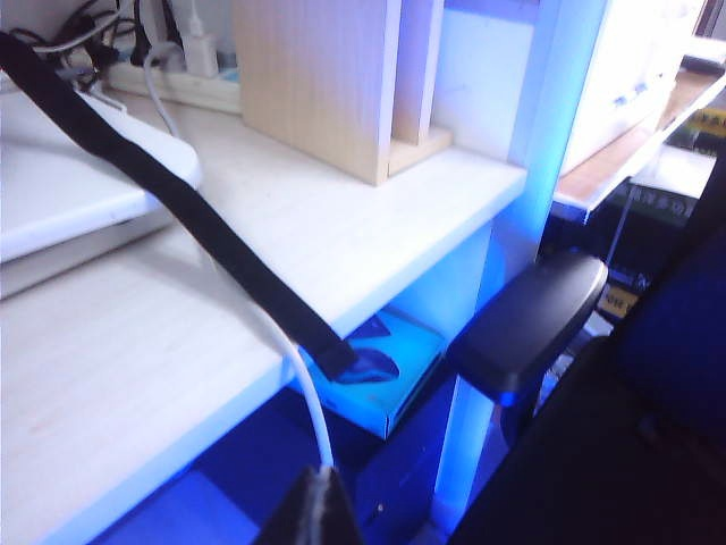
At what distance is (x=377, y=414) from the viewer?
607 mm

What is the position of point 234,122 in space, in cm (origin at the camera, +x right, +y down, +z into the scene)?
(-15.3, -16.8, 57.0)

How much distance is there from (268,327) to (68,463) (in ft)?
0.40

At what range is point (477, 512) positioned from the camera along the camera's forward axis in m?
0.51

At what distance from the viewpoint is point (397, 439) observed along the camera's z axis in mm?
639

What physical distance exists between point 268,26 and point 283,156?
0.12 metres

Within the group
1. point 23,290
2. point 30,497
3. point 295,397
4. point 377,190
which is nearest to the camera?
point 30,497

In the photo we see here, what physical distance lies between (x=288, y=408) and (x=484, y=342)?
1.020ft

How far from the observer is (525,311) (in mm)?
484

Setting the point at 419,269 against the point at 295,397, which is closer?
the point at 419,269

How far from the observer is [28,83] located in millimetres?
368

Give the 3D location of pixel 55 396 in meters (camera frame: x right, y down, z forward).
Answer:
(-0.164, 0.064, 0.268)

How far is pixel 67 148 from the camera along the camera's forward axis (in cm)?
37.0

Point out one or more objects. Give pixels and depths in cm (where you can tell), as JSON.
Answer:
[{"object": "white cable", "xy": [307, 386]}, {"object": "desk", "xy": [169, 328], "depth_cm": 31.1}, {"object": "black strap", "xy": [194, 216], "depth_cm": 33.6}, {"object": "armrest", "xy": [533, 324], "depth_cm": 47.1}]

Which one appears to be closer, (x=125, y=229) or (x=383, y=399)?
(x=125, y=229)

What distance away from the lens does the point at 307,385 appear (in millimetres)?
293

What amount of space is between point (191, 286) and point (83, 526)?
0.15 m

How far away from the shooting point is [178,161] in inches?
14.41
